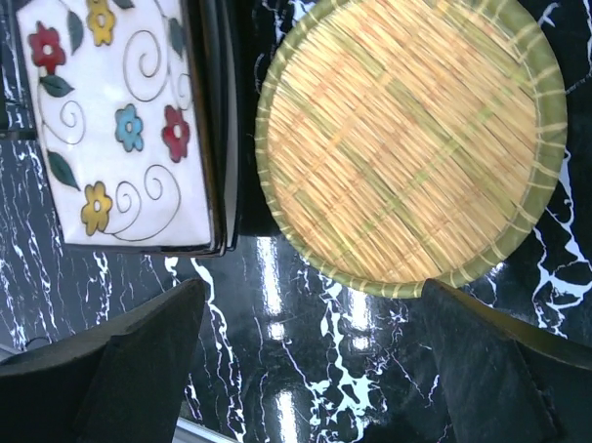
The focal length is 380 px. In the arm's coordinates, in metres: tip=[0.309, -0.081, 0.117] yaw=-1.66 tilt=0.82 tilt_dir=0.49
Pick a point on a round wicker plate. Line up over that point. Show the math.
Round wicker plate: pixel (411, 119)
Spot straight below the gripper: (394, 241)
Gap right in the picture ~ 0.007 m
Gap up in the picture ~ 0.071 m
Picture right, in the arm's axes = (cos(yaw), sin(yaw)) = (cos(-1.66), sin(-1.66)) = (-0.089, -0.996)
Picture up, in the arm's axes = (-sin(yaw), cos(yaw)) = (0.996, -0.089)
Move = gap right * picture right + gap up * picture up = 0.007 * (-0.089, -0.996) + 0.071 * (0.996, -0.089) = (0.070, -0.013) m
New position = tip + move = (0.309, -0.081) + (0.070, -0.013) = (0.379, -0.094) m
Distance to move = sqrt(0.070**2 + (-0.013)**2) = 0.071 m
Lined up before moving (within 0.02 m)? 0.071 >= 0.02, so no
